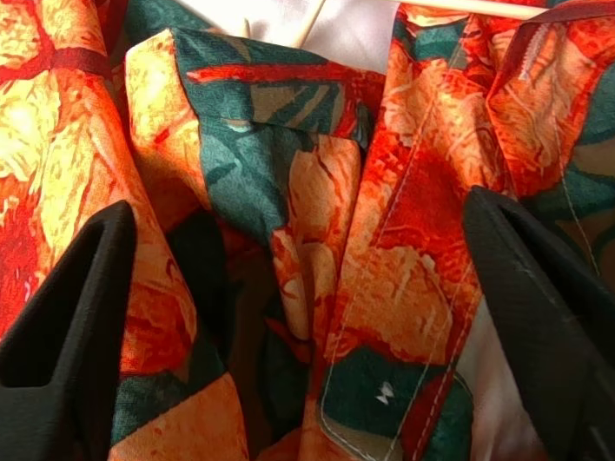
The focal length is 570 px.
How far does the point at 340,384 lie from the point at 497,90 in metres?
0.090

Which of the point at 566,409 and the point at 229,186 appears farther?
the point at 229,186

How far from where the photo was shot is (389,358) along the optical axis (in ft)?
0.466

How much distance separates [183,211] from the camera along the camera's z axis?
0.492ft

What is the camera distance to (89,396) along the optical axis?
0.278 ft

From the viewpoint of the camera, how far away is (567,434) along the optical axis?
0.093m

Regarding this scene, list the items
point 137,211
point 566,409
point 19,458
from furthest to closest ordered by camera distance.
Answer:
point 137,211 > point 566,409 > point 19,458

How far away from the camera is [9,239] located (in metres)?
0.139

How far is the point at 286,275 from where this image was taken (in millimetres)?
145

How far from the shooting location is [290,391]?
15.3cm

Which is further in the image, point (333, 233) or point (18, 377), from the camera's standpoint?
point (333, 233)

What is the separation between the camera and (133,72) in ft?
0.485

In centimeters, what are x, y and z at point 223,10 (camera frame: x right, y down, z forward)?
(-2.8, -7.3, 18.4)

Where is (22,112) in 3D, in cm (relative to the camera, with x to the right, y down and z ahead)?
(-8.0, -3.3, 15.0)

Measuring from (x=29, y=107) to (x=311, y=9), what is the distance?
0.098 meters

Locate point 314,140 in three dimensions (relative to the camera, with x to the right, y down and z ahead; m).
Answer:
(0.001, -0.024, 0.152)

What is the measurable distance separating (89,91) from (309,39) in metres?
0.083

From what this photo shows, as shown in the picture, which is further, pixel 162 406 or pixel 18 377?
pixel 162 406

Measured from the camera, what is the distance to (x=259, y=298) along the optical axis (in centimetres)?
15.6

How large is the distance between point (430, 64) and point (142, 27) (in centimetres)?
9.0

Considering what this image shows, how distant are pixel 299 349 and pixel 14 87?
110mm

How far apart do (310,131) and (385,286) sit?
0.149ft

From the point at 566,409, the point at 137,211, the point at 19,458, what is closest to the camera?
the point at 19,458
